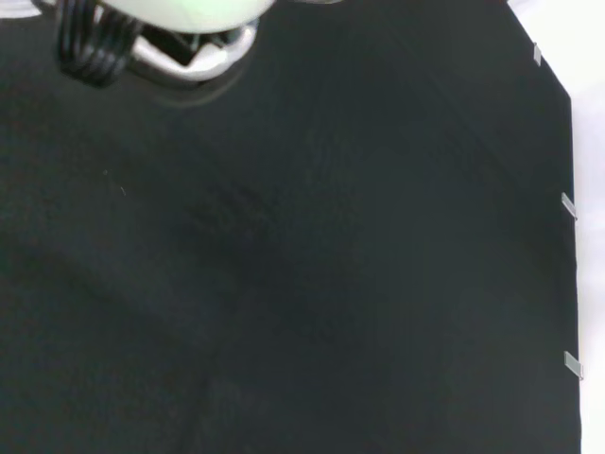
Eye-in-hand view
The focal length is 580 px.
> Tell me which of point (423,22) and point (187,224) sits nearer to the lens.
Point (187,224) is closer.
> Report the depth value at point (239,328). Give it in inches.
Looks like 14.5 inches.
> Who is nearer to the camera, point (572,289) or point (284,194)?
The nearer one is point (284,194).
> Range to point (146,308), in inches?
Somewhere near 12.8 inches.
